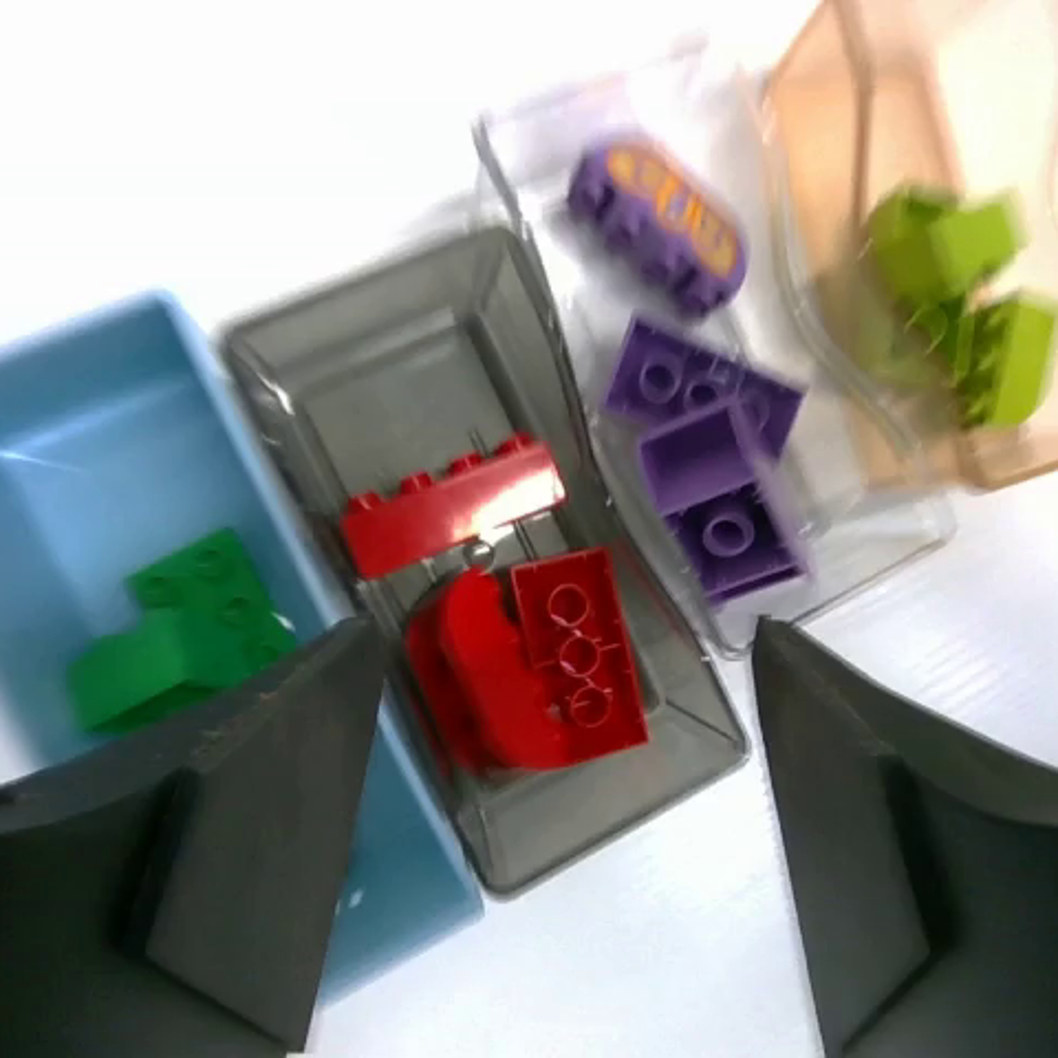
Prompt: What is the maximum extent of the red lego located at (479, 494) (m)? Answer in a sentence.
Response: I'd put the red lego located at (479, 494) at 0.062 m.

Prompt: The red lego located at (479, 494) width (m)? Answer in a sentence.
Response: That'd be about 0.020 m.

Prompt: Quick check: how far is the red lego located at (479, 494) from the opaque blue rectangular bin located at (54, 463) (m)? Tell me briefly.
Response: Roughly 0.127 m in a straight line.

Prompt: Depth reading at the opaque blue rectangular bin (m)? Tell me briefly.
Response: Roughly 0.253 m.

